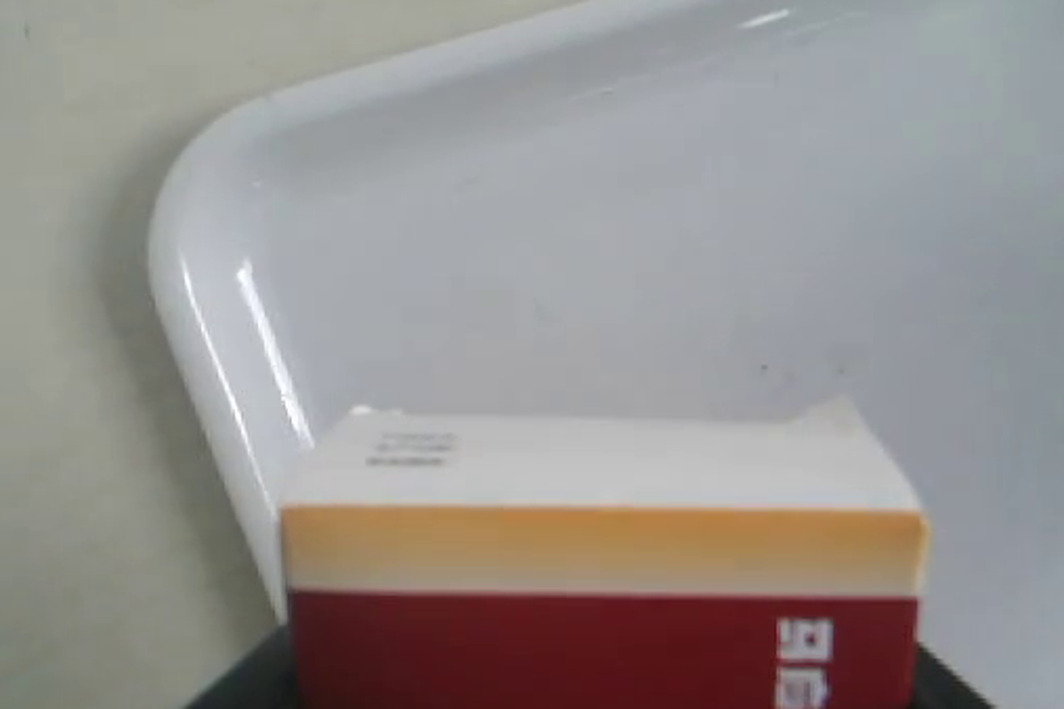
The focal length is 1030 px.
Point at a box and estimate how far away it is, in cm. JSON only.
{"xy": [607, 655], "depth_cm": 9.1}
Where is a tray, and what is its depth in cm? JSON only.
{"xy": [958, 189], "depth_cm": 22.1}
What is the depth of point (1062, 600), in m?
0.237
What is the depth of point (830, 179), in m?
0.216
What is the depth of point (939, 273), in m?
0.223
